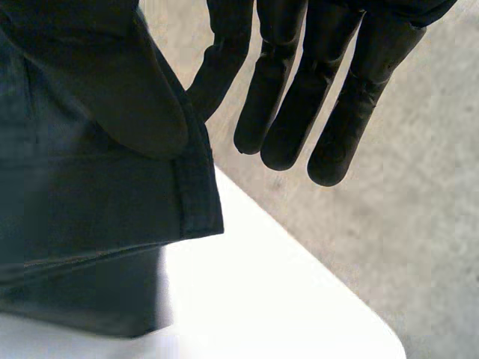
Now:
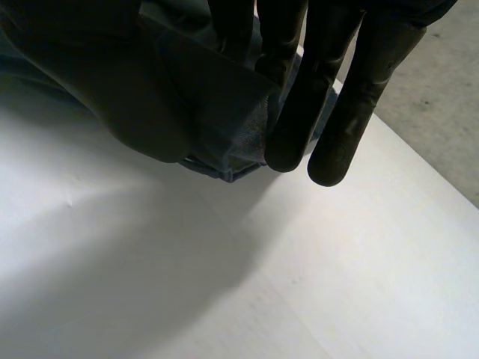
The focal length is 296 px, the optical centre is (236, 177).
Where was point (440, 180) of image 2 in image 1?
[293, 245]
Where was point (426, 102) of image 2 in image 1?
[278, 185]
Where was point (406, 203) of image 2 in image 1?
[256, 271]
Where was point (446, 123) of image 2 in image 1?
[293, 199]
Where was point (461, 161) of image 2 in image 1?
[307, 229]
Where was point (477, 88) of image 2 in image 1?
[307, 175]
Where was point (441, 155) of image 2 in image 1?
[294, 224]
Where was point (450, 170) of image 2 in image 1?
[301, 235]
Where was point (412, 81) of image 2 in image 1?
[266, 168]
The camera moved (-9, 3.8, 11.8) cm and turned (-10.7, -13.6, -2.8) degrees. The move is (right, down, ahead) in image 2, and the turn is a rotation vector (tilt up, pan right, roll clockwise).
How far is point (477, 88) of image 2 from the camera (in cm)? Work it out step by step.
Same point in image 1: (307, 175)
Lens distortion: small
With the camera's turn undone = (307, 175) rotated by (10.7, 13.6, 2.8) degrees = (391, 122)
Parallax in x = 391 − 477 = -86 px
Pixels from centre = 391 − 236 = 155 px
Depth = (focal length × move right − pixels from centre × move ahead) ÷ parallax = (296 × (-9) − 155 × 11.8) ÷ (-86) = (-2664 − 1829) ÷ (-86) = -4493 ÷ (-86) = 52.2 cm
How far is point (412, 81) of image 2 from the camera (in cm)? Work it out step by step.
Same point in image 1: (266, 168)
Lens distortion: small
With the camera's turn undone = (266, 168) rotated by (10.7, 13.6, 2.8) degrees = (344, 113)
Parallax in x = 344 − 412 = -68 px
Pixels from centre = 344 − 236 = 108 px
Depth = (focal length × move right − pixels from centre × move ahead) ÷ parallax = (296 × (-9) − 108 × 11.8) ÷ (-68) = (-2664 − 1274.4) ÷ (-68) = -3938.4 ÷ (-68) = 57.9 cm
